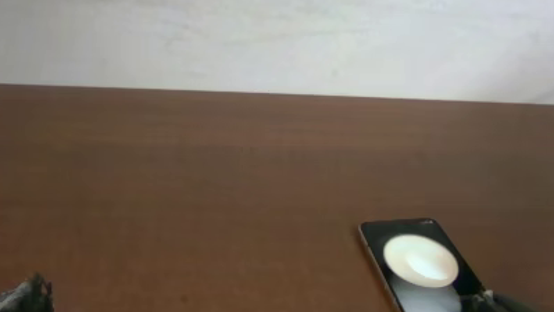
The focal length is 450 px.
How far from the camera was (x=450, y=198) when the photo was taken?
0.436m

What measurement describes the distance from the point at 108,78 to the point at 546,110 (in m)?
0.610

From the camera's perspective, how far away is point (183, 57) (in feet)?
1.919

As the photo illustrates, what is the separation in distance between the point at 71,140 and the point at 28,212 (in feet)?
0.404

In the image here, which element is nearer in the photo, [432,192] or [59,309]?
[59,309]

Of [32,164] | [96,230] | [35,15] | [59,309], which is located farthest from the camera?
[35,15]

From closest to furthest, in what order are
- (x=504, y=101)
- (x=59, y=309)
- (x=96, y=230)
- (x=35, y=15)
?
(x=59, y=309)
(x=96, y=230)
(x=35, y=15)
(x=504, y=101)

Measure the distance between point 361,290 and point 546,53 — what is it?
19.14 inches

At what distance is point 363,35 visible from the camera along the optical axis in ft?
1.926

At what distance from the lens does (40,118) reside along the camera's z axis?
1.688ft

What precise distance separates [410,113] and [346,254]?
0.303m

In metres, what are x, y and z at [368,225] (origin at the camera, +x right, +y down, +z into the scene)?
(0.077, 0.058, 0.381)

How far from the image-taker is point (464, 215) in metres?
0.413

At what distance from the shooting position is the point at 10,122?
1.640 ft

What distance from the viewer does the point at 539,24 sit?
0.597 meters

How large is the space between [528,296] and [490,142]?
253mm

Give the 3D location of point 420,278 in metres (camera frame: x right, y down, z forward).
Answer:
(0.104, 0.089, 0.331)

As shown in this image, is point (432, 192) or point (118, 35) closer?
point (432, 192)

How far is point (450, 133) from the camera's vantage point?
55.5 cm

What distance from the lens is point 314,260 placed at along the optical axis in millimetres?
350

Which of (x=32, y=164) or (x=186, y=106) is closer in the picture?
(x=32, y=164)

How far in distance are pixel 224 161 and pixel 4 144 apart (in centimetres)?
22.8

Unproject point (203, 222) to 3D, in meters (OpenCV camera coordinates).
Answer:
(-0.062, 0.056, 0.378)
